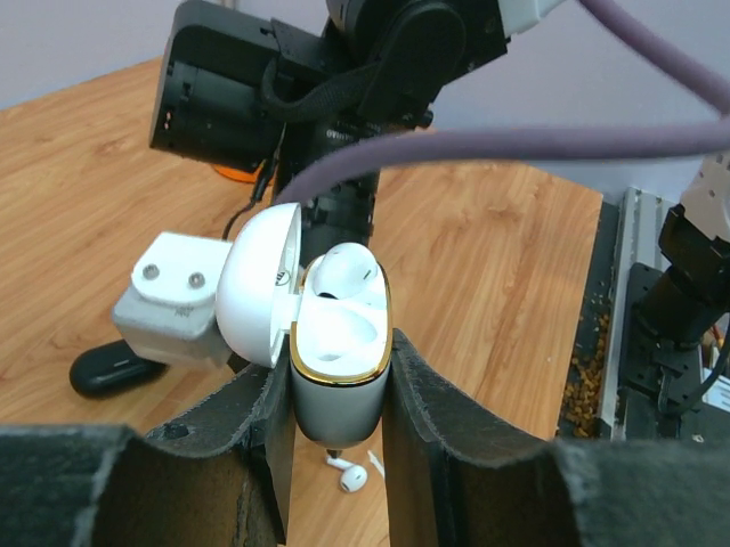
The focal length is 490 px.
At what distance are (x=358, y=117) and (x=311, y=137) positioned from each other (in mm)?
24

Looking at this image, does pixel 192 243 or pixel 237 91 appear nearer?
pixel 192 243

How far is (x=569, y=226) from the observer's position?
639mm

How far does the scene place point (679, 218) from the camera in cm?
44.4

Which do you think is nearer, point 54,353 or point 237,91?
point 237,91

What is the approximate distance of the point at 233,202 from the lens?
1.766ft

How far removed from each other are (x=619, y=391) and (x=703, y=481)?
0.475 m

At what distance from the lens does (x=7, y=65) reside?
571 millimetres

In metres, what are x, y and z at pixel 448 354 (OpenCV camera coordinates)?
(0.074, 0.072, 0.438)

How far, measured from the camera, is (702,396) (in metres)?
0.455

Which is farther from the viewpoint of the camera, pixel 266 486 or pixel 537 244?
pixel 537 244

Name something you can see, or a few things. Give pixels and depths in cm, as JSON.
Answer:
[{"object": "white charging case", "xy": [342, 341], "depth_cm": 10.8}]

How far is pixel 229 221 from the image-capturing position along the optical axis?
0.495m

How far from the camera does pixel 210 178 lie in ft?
1.848

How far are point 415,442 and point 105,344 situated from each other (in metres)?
0.373

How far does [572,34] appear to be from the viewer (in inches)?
26.47

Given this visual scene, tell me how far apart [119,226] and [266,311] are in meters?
0.444

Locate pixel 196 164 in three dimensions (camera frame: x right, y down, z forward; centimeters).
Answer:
(-19.9, -12.9, 57.6)
